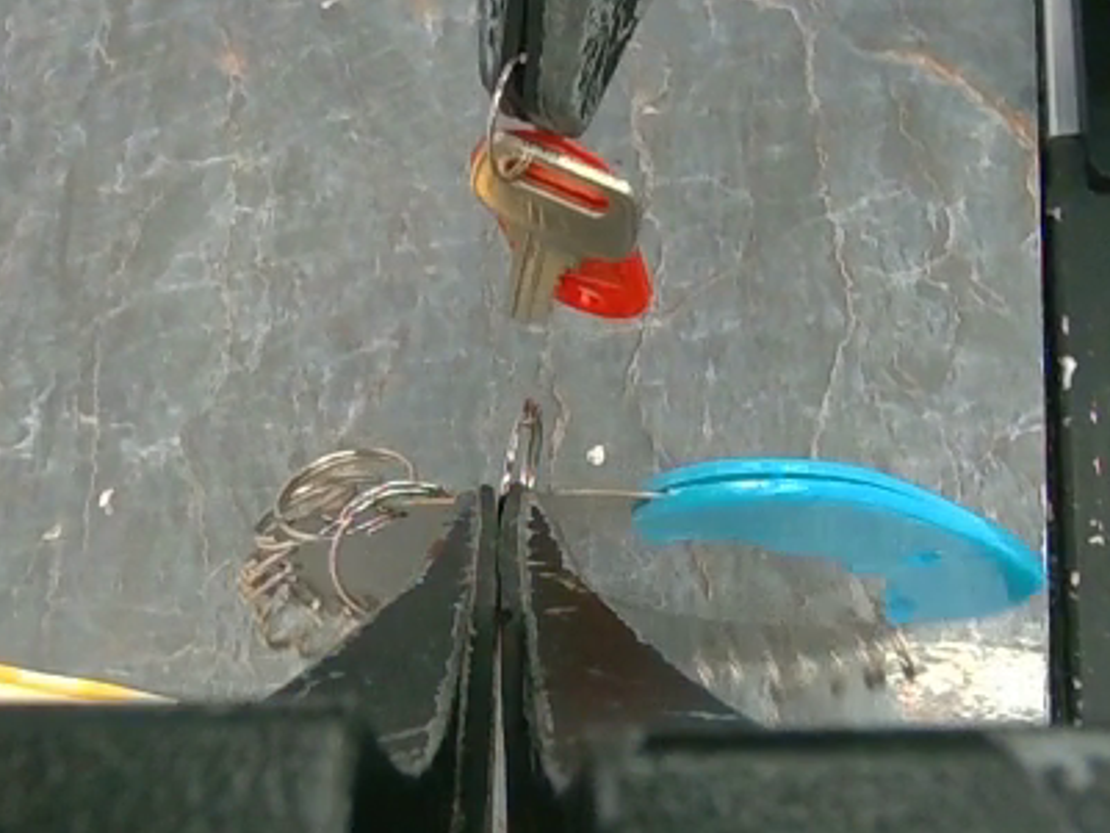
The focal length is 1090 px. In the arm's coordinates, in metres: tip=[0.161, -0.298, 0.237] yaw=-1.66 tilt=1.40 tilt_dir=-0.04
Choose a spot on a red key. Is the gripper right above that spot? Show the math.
Red key: pixel (560, 220)
Where the gripper would land: (713, 772)
Offset right in the image ≈ 0.014 m, ignoring height (the point only appears left of the landing spot because of the viewpoint)
Offset up in the image ≈ 0.033 m
Image right, in the arm's axes = (cos(yaw), sin(yaw)) = (cos(-1.66), sin(-1.66)) = (-0.089, -0.996)
Image up, in the arm's axes = (-sin(yaw), cos(yaw)) = (0.996, -0.089)
Move = offset right × image right + offset up × image up = 0.014 × (-0.089, -0.996) + 0.033 × (0.996, -0.089) = (0.032, -0.017) m
New position = tip + move = (0.161, -0.298) + (0.032, -0.017) = (0.193, -0.315) m
Distance to move = √(0.032² + (-0.017)²) = 0.036 m
Lined up (within 0.02 m)? 0.036 ≥ 0.02, so no
